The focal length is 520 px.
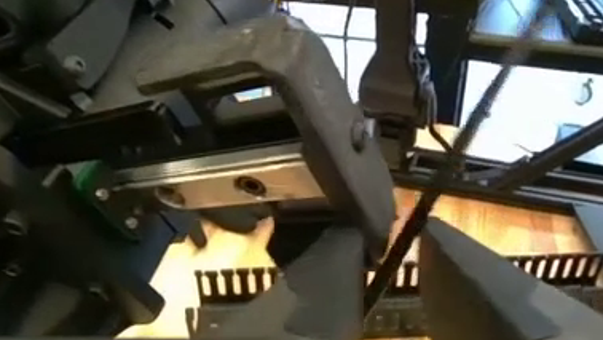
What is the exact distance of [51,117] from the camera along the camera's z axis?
5.09 inches

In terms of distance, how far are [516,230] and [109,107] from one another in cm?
56.2

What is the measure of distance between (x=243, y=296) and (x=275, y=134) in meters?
0.416

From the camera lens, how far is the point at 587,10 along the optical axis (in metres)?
1.014

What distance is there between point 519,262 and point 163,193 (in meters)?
0.463

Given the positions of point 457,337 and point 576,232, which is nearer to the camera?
point 457,337

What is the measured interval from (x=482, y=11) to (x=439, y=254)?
46.78 inches

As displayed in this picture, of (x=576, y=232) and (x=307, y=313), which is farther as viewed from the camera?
(x=576, y=232)

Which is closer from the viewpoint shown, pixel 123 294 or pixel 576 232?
pixel 123 294

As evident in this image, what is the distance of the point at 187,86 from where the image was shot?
106 millimetres

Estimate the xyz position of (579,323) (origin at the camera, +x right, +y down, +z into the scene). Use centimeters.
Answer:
(3.4, 1.9, 6.1)

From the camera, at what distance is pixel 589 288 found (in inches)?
18.02

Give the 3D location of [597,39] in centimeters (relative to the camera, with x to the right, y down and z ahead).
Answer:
(58.7, -25.9, 96.8)

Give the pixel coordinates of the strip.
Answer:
(390, 264)

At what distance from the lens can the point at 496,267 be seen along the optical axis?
78mm

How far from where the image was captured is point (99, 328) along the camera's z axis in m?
0.129

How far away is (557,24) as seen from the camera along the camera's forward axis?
1.056 m

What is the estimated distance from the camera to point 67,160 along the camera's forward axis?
0.430ft
